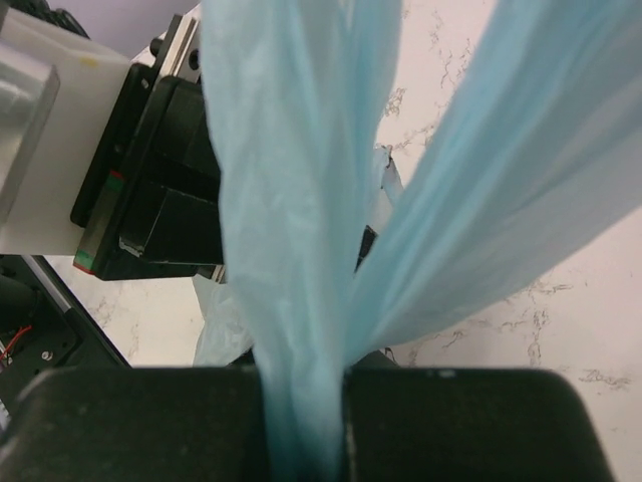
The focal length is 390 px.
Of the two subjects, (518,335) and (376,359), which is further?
(518,335)

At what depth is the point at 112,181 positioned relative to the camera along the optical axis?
0.109 m

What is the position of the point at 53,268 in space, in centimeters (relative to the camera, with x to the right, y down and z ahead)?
(-35.0, 3.5, 51.3)

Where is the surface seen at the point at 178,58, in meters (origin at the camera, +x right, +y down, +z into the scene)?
(-0.041, -0.054, 0.114)

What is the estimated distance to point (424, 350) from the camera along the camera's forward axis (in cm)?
38.4

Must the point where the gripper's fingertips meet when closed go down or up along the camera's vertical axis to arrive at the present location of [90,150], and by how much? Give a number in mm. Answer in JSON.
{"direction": "up", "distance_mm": 46}

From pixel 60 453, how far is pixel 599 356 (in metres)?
0.434

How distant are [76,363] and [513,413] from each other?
519mm

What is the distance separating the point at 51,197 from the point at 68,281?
1.549 feet

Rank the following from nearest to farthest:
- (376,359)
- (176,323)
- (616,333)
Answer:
1. (376,359)
2. (616,333)
3. (176,323)

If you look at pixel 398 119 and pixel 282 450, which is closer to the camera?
pixel 282 450

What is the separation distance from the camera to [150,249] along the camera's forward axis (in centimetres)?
10.7

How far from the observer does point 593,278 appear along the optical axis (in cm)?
38.2

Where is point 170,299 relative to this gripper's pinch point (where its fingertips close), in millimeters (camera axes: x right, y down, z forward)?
(-173, 47, 310)

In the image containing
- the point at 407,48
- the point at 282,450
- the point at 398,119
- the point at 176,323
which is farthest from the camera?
the point at 407,48

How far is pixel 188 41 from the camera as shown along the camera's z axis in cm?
11.4

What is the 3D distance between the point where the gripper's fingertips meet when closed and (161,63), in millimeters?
92

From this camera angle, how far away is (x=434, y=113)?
501 millimetres

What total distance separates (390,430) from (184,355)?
0.438m

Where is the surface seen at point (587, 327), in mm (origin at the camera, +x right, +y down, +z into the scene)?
(252, 81, 365)

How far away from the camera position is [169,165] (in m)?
0.112

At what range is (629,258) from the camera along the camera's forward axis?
1.258 feet

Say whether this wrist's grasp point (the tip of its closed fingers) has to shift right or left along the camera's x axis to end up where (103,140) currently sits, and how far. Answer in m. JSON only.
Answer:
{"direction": "left", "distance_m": 0.058}

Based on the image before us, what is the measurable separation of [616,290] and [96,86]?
17.62 inches

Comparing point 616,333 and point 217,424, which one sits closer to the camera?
point 217,424

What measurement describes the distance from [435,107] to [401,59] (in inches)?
4.01

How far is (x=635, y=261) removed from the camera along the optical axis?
1.252 ft
